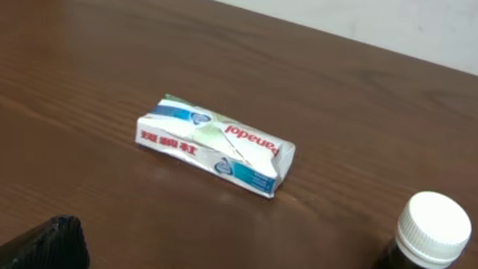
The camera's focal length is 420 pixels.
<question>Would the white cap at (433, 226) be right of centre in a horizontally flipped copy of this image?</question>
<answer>No.</answer>
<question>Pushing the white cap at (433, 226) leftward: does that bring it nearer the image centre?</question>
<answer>Yes.</answer>
